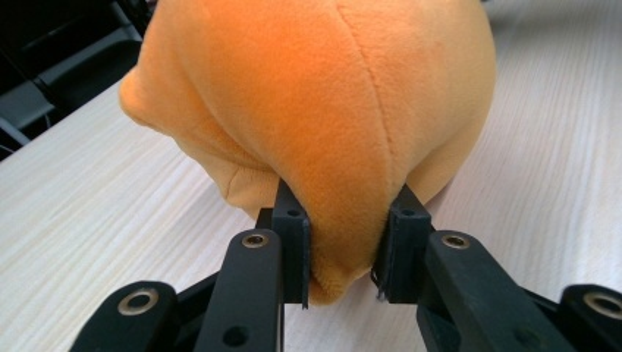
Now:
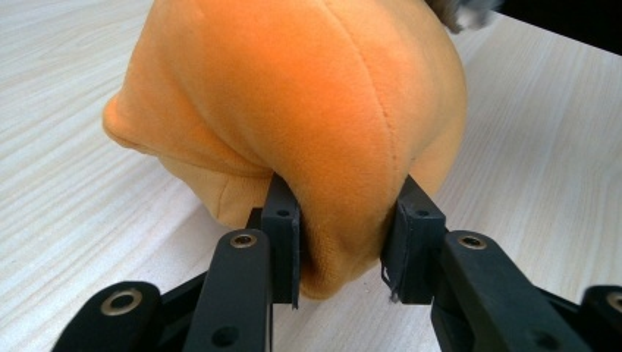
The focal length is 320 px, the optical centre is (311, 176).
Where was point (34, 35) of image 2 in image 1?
[122, 136]
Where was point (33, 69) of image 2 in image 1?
[124, 161]
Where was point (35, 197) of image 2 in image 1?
[140, 264]
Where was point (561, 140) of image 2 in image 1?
out of view
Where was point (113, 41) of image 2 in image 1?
hidden
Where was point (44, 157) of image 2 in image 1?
[142, 229]
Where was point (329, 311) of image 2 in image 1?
hidden
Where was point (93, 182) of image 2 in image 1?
[182, 240]
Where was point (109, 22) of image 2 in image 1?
hidden
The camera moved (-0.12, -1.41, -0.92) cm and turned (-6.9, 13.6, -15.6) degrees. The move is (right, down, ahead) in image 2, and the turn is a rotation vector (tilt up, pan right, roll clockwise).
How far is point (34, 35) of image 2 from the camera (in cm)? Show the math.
Match in image 1: (122, 136)
Lens distortion: small
Corrected for the turn = (122, 136) rotated by (6.9, -13.6, 15.6) degrees = (21, 11)
Disparity in y = 11 - 35 = -24 px
Pixels from centre = 11 - 176 = -165 px
Depth = (focal length * move down - pixels from centre * move ahead) / disparity = (320 * (-1.41) - (-165) * (-0.92)) / (-24) = (-451.2 - 151.8) / (-24) = -603 / (-24) = 25.1 cm
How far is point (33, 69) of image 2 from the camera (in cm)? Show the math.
Match in image 1: (124, 161)
Lens distortion: small
Corrected for the turn = (124, 161) rotated by (6.9, -13.6, 15.6) degrees = (17, 42)
Disparity in y = 42 - 69 = -27 px
Pixels from centre = 42 - 176 = -134 px
Depth = (focal length * move down - pixels from centre * move ahead) / disparity = (320 * (-1.41) - (-134) * (-0.92)) / (-27) = (-451.2 - 123.28) / (-27) = -574.48 / (-27) = 21.3 cm
